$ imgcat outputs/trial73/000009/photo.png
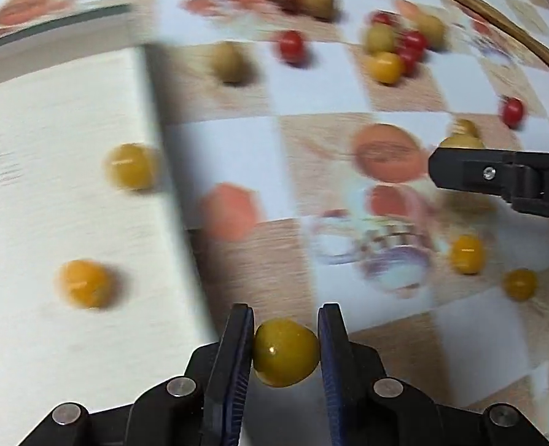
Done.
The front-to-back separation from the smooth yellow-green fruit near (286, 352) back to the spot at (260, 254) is 8 cm.
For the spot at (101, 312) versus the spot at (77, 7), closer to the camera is the spot at (101, 312).
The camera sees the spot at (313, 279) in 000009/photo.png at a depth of 19 cm.
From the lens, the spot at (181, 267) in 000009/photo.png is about 18 cm away.
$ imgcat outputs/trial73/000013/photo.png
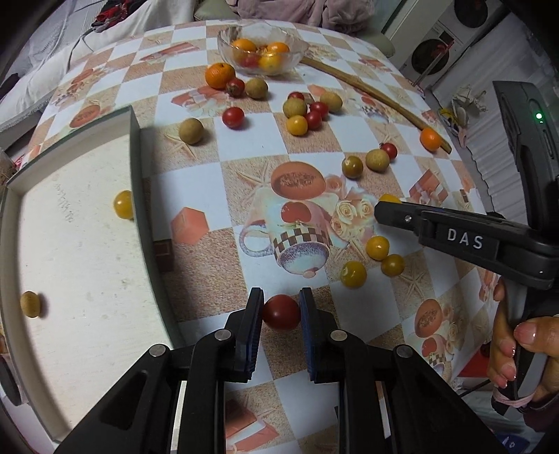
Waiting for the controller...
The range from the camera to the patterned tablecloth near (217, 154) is 18 cm.
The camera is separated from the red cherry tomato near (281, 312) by 11 cm.
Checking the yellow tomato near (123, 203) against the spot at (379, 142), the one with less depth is the yellow tomato near (123, 203).
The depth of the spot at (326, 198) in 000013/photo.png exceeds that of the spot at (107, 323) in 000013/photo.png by 8 cm.
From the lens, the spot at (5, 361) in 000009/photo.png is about 14 cm away.
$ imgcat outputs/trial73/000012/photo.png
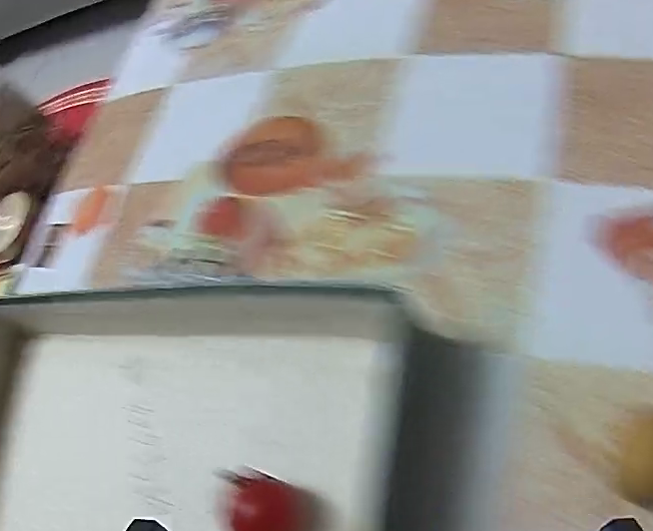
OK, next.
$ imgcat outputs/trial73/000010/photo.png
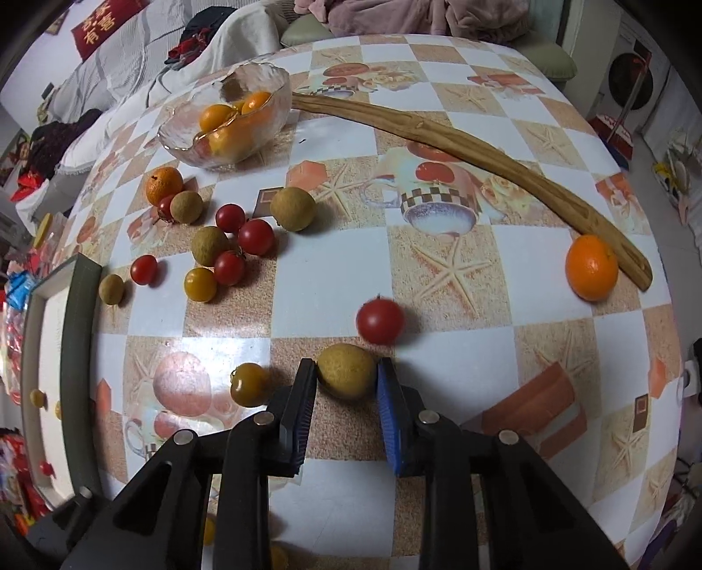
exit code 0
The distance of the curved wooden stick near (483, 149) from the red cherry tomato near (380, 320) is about 15 cm.
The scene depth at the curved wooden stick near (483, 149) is 15 cm.
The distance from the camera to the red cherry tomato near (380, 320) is 12 cm.
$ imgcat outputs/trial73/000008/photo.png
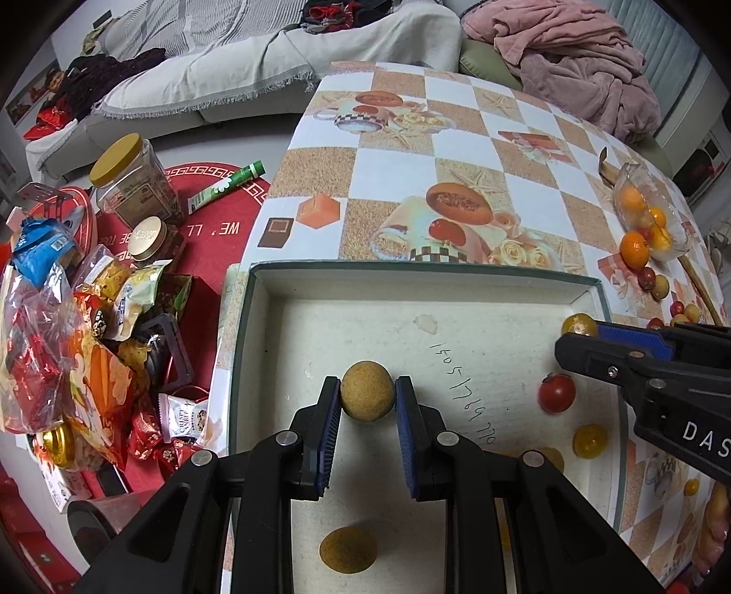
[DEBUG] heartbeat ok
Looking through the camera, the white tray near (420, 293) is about 15 cm away.
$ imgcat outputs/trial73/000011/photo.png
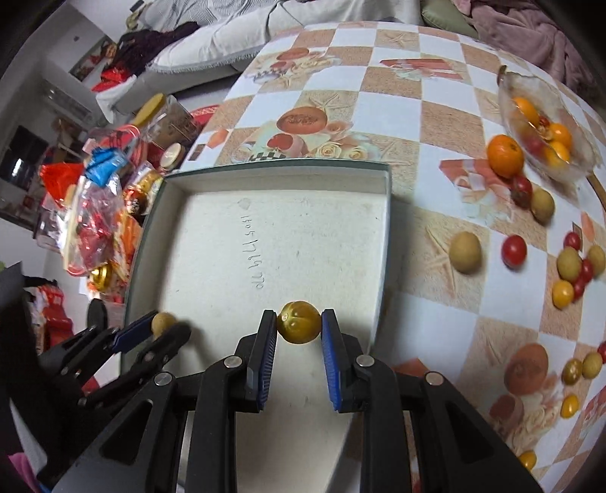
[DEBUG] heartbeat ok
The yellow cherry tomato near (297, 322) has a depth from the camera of 11 cm.
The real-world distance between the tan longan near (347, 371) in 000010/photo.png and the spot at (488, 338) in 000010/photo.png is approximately 8 cm.
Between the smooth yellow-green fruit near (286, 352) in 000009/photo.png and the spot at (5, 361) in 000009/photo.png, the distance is 14 cm.
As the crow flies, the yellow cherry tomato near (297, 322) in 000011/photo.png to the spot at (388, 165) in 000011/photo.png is 11 cm.
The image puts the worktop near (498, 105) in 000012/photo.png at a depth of 22 cm.
